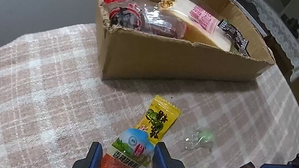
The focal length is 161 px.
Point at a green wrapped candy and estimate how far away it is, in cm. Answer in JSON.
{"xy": [200, 137], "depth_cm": 14.4}
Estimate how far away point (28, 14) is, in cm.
44.2
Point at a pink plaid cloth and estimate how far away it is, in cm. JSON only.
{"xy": [14, 101], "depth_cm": 11.8}
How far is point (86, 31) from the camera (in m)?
0.17
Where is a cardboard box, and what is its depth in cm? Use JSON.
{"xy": [158, 61], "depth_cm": 12.8}
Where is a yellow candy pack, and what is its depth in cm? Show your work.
Position in the image: (158, 119)
Edge pixels: (146, 112), (169, 128)
Size in pixels = √((169 − 146)² + (128 − 112)²) = 28 px
Actual size ≈ 2.5 cm
Distance from the camera = focal length × actual size ÷ size in pixels = 161 × 2.5 ÷ 28 = 14.4 cm
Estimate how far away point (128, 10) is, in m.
0.13
